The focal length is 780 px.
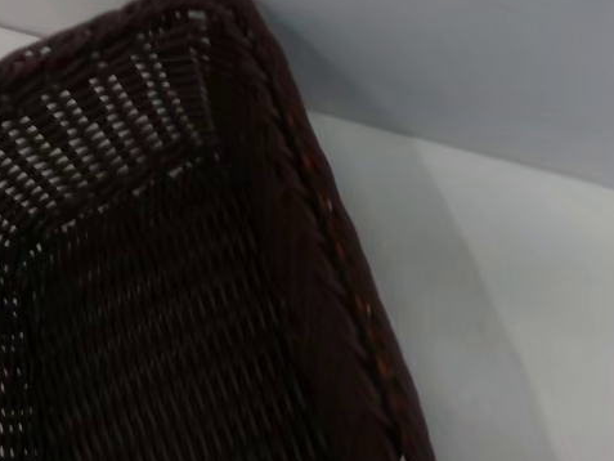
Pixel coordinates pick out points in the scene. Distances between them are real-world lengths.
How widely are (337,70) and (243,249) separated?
0.332 ft

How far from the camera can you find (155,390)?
1.241ft

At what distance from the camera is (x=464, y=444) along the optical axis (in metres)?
0.321

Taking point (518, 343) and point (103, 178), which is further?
point (103, 178)

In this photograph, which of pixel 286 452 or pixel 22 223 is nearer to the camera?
pixel 286 452

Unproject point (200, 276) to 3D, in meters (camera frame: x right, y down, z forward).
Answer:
(-0.055, 0.024, 0.402)

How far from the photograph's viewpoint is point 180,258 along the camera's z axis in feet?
1.350

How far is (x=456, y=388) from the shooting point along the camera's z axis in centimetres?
33.3

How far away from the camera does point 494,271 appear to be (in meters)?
0.352

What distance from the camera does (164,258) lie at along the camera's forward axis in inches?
16.34

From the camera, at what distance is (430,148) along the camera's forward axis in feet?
1.283

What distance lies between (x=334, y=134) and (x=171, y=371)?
0.488 ft

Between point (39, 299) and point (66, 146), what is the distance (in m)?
0.087

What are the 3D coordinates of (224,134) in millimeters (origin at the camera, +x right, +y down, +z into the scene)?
(-44, -51, 414)

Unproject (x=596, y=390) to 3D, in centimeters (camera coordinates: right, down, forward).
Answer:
(11.5, 6.4, 31.5)

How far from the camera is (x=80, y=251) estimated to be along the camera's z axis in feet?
1.430

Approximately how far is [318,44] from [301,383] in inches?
6.13

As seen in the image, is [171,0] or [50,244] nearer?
[171,0]

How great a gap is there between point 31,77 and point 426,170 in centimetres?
19.5

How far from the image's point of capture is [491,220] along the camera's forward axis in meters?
0.364

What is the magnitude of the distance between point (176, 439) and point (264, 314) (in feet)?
0.235
